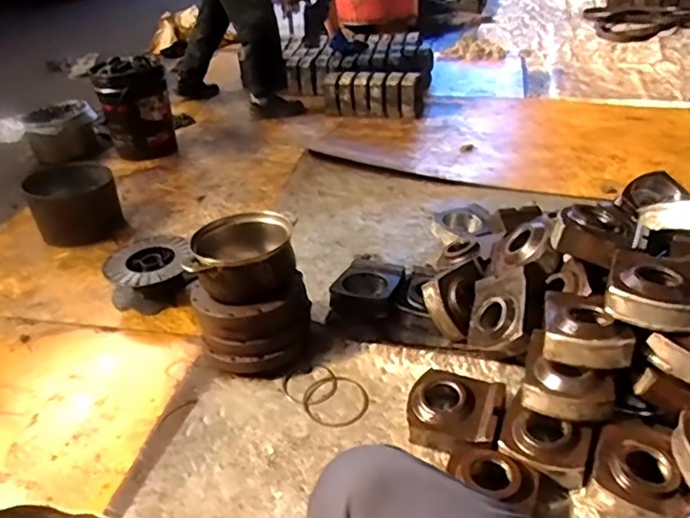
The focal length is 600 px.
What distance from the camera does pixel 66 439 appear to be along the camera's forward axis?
50.16 inches

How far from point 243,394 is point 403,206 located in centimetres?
86.5

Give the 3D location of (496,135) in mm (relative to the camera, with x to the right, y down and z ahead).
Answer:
(560, -456, 2209)

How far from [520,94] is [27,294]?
1.953 meters

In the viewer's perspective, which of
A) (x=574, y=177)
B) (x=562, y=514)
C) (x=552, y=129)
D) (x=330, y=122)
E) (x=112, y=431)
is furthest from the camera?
(x=330, y=122)

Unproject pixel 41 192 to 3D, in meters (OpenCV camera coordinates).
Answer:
(-0.941, -0.205, 1.850)

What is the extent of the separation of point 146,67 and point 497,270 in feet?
5.331

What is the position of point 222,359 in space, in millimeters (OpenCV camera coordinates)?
(-267, 218, 1294)

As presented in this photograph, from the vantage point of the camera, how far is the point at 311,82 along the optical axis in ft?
9.231

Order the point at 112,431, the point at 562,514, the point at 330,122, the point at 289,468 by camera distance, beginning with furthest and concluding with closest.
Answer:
the point at 330,122 → the point at 112,431 → the point at 289,468 → the point at 562,514

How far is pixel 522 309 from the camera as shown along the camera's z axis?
3.996ft

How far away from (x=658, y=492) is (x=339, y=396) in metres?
0.609

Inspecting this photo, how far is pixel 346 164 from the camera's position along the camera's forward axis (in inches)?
80.96

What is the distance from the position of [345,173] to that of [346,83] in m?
0.653

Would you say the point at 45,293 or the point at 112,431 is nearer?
the point at 112,431

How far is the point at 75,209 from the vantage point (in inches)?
75.63

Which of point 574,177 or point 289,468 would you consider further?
point 574,177

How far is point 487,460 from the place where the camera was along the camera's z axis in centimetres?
104.1

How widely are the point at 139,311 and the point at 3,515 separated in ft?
3.071

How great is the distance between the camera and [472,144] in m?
2.177

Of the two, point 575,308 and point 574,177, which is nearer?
point 575,308

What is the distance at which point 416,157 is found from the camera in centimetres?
213.1

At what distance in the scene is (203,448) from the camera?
1153 millimetres
